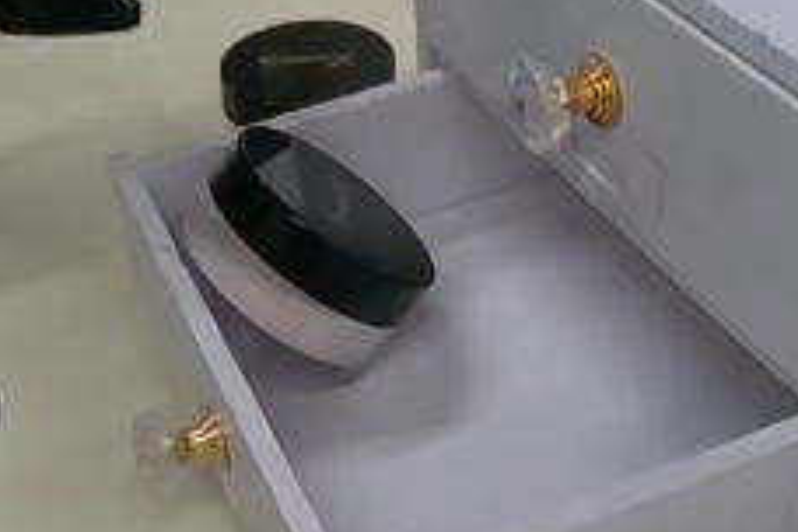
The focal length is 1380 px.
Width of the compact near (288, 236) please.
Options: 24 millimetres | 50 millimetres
50 millimetres
